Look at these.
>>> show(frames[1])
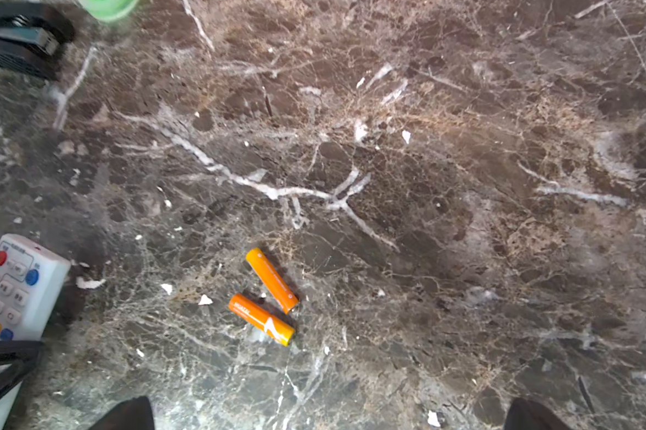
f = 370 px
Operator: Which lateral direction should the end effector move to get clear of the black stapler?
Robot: right
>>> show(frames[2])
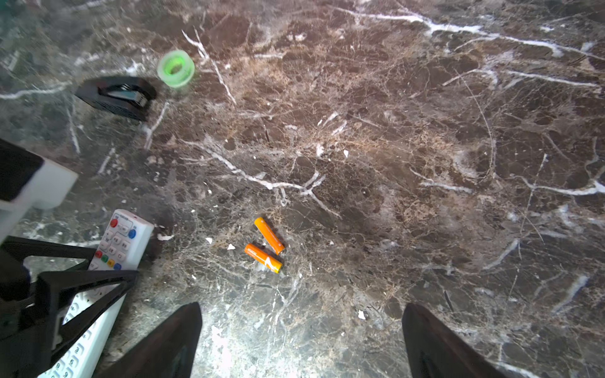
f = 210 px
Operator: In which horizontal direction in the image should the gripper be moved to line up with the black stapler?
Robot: left
